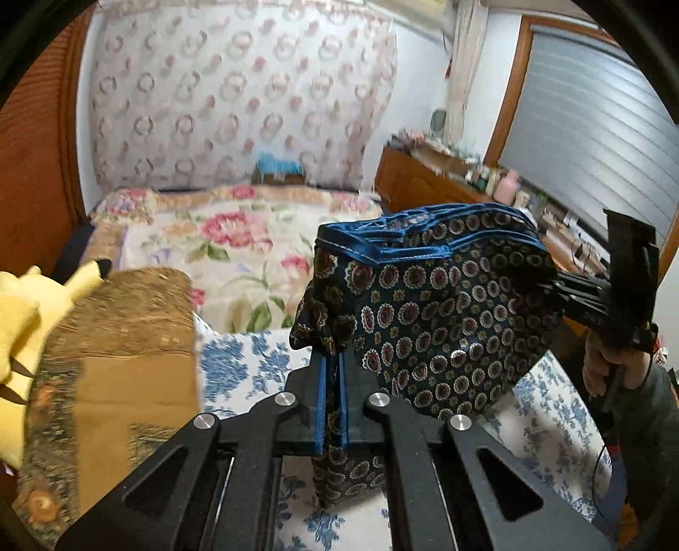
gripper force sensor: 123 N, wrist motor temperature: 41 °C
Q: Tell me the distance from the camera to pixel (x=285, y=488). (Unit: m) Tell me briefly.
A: Depth: 0.16 m.
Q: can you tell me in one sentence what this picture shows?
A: a gripper holds up a dark patterned cloth bag with blue trim in a bedroom, with a flowery bed behind it and a hand holding another black device on the right.
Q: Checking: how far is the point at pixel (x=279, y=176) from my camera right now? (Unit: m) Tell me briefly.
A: Looks like 1.64 m.
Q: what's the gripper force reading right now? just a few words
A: 123 newtons
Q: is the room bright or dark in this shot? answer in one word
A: bright
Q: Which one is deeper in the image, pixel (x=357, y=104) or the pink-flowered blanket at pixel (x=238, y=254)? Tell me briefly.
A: I think pixel (x=357, y=104).
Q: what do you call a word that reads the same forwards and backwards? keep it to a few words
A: a palindrome
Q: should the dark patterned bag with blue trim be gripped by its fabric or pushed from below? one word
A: fabric
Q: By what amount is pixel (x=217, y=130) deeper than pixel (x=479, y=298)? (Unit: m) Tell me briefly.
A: Estimated 1.26 m.
